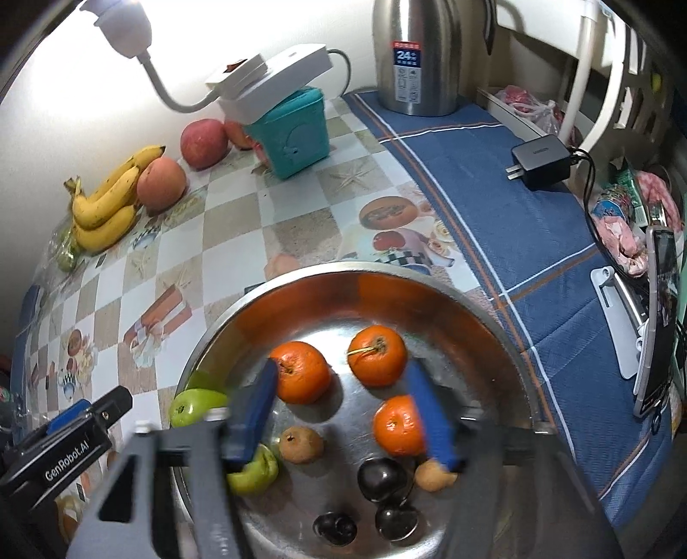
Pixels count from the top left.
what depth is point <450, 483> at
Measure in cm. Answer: Estimated at 11.5 cm.
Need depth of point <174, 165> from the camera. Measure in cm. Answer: The depth is 26.0 cm.
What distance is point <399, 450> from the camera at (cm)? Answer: That's 12.4 cm.
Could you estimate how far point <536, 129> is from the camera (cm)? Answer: That's 27.0 cm.
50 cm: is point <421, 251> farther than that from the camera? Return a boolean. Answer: False
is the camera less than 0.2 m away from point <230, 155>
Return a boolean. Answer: False
